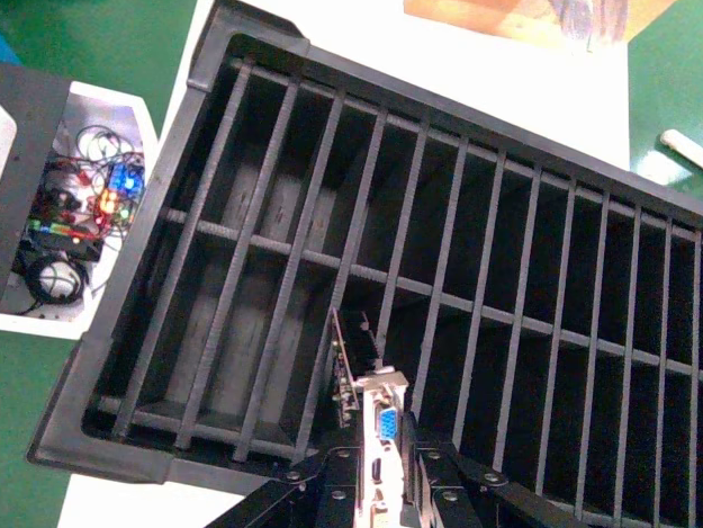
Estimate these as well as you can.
Along the viewing direction, how far away is the graphics card at pixel (x=382, y=427)?
Depth: 16 cm.
distance from camera to the spot at pixel (x=394, y=19)?
55 cm or so.
Which sits in front relative to the camera, the spot at pixel (x=690, y=212) or the spot at pixel (x=379, y=413)?
The spot at pixel (x=379, y=413) is in front.
i need the depth for the spot at pixel (x=80, y=208)
Depth: 101 cm.
The spot at pixel (x=25, y=403) — depth?
About 104 cm from the camera.
So how far away from us is the spot at pixel (x=496, y=404) in this picture?
That's 28 cm.
